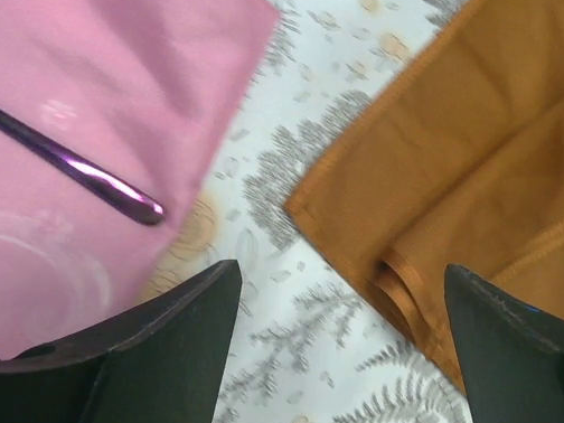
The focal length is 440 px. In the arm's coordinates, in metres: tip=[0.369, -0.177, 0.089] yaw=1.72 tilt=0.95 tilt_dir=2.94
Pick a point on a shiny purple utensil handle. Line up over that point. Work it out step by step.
Shiny purple utensil handle: pixel (91, 169)
Where the gripper would land: (279, 255)
Gap right in the picture: about -0.079 m
Gap up in the picture: about 0.037 m
Picture right, in the arm's axes = (cos(yaw), sin(yaw)) = (cos(1.72), sin(1.72)) = (-0.149, 0.989)
Picture up, in the arm's axes = (-sin(yaw), cos(yaw)) = (-0.989, -0.149)
Move = gap right * picture right + gap up * picture up = -0.079 * (-0.149, 0.989) + 0.037 * (-0.989, -0.149) = (-0.025, -0.084) m
New position = tip + move = (0.369, -0.177) + (-0.025, -0.084) = (0.344, -0.261) m
Distance to move = sqrt((-0.025)^2 + (-0.084)^2) = 0.088 m
Lined up to begin with (within 0.02 m)? 0.088 >= 0.02, so no
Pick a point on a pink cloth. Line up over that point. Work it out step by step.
Pink cloth: pixel (119, 48)
Where the gripper would land: (279, 255)
Gap right in the picture: about -0.069 m
Gap up in the picture: about 0.084 m
Picture right, in the arm's axes = (cos(yaw), sin(yaw)) = (cos(1.72), sin(1.72)) = (-0.149, 0.989)
Picture up, in the arm's axes = (-sin(yaw), cos(yaw)) = (-0.989, -0.149)
Move = gap right * picture right + gap up * picture up = -0.069 * (-0.149, 0.989) + 0.084 * (-0.989, -0.149) = (-0.073, -0.081) m
New position = tip + move = (0.369, -0.177) + (-0.073, -0.081) = (0.296, -0.258) m
Distance to move = sqrt((-0.073)^2 + (-0.081)^2) = 0.109 m
Lined up to begin with (within 0.02 m)? 0.109 >= 0.02, so no
